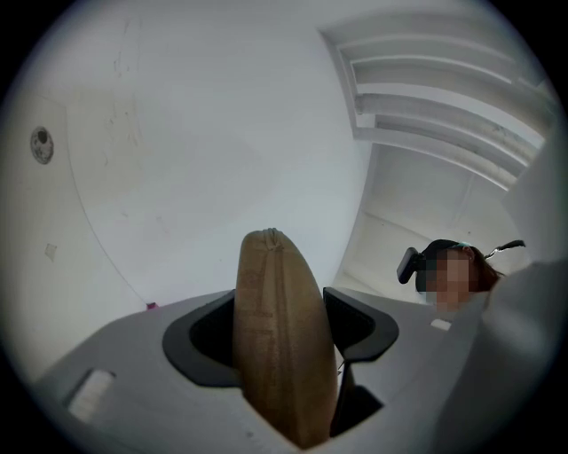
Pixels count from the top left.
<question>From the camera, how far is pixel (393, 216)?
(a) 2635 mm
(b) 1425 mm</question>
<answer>(b) 1425 mm</answer>
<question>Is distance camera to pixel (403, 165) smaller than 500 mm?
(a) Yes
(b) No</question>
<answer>(b) No</answer>
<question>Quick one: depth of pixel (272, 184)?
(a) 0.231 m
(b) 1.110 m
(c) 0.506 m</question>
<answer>(c) 0.506 m</answer>
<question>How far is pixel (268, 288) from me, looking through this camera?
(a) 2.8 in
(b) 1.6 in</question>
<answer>(a) 2.8 in</answer>
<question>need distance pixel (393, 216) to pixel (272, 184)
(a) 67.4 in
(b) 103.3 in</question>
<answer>(a) 67.4 in</answer>
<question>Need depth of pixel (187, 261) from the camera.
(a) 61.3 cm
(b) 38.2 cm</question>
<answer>(b) 38.2 cm</answer>
